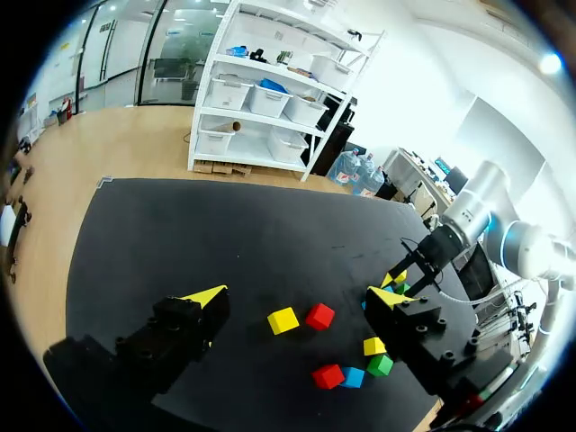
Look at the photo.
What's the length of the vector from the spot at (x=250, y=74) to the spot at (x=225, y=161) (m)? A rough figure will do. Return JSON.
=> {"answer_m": 0.9}
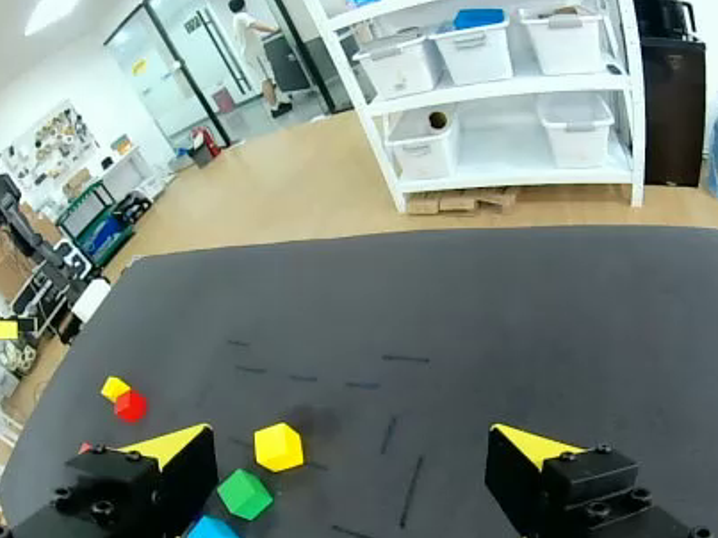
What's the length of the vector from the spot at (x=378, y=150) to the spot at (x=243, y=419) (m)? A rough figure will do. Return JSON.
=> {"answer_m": 1.5}
